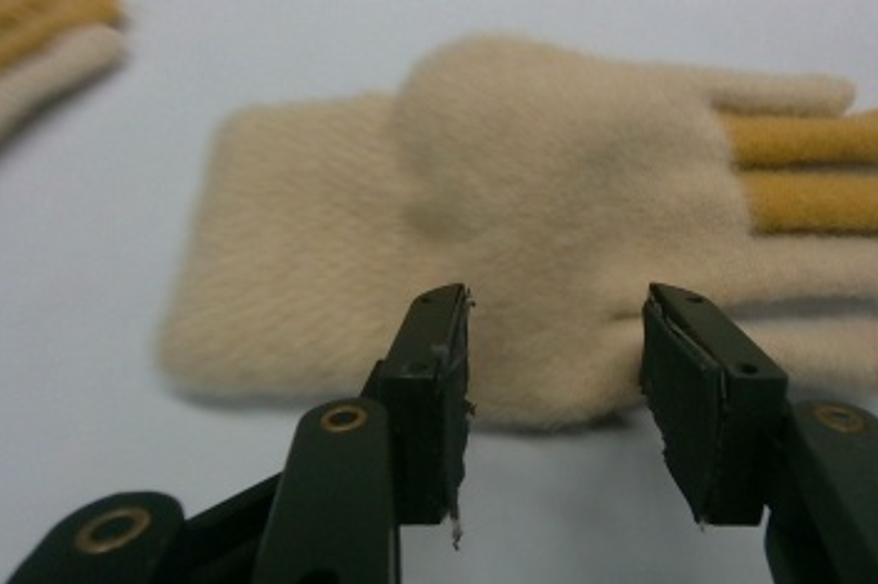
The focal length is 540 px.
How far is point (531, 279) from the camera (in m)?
0.120
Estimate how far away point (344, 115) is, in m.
0.133
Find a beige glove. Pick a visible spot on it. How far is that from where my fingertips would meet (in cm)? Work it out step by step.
Where the fingertips would meet: at (554, 329), depth: about 11.2 cm
Beige glove: at (536, 182), depth: about 12.0 cm
Ahead = object depth - fingertip depth = 12.0 - 11.2 = 0.8 cm
Right of the fingertips: about -0.3 cm
Down from the fingertips: about -3.2 cm
Total distance = sqrt(ahead^2 + right^2 + down^2) = sqrt(0.8^2 + (-0.3)^2 + (-3.2)^2) = 3.3 cm
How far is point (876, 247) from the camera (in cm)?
13.4
